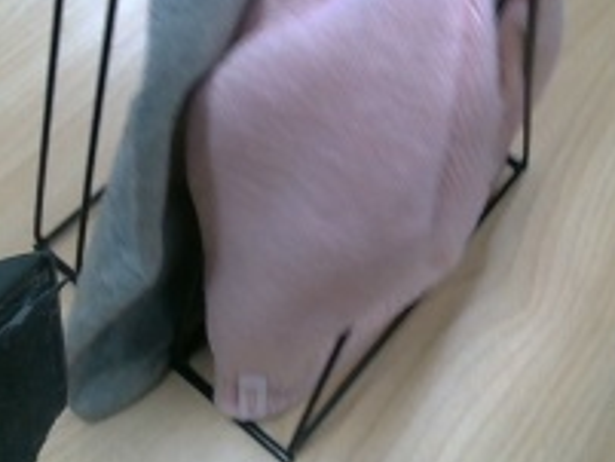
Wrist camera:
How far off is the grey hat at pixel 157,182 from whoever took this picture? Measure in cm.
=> 18.3 cm
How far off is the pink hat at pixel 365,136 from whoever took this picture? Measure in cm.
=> 15.0 cm
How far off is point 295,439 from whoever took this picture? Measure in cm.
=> 26.5 cm
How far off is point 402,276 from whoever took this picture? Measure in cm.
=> 17.4 cm
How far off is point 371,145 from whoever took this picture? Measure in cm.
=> 15.0 cm
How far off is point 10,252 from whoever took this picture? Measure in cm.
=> 31.4 cm
